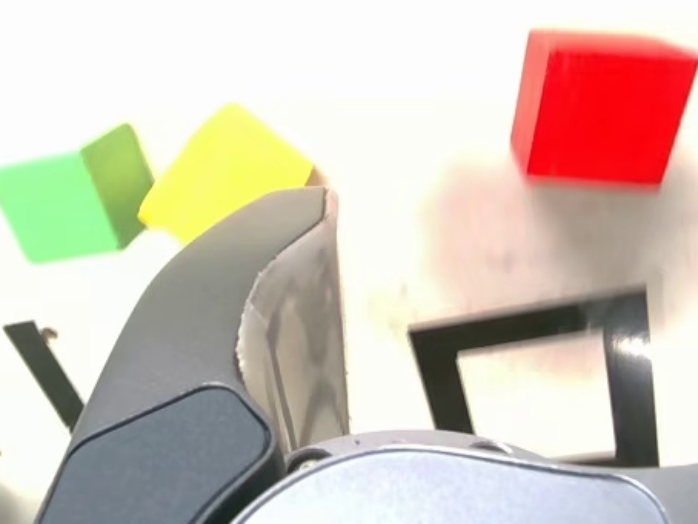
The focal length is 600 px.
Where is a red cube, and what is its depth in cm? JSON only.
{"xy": [601, 96], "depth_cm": 16.9}
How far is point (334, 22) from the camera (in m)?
0.21
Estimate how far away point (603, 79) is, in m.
0.17
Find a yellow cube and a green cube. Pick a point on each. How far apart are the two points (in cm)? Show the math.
Yellow cube: at (232, 163), depth ≈ 20.2 cm
Green cube: at (71, 203), depth ≈ 20.7 cm
Offset across the image ≈ 5.8 cm
Depth offset = 20.7 - 20.2 = 0.5 cm
Distance = sqrt(offset across the image^2 + depth offset^2) = sqrt(5.8^2 + 0.5^2) = 5.8 cm
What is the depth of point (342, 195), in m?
0.24
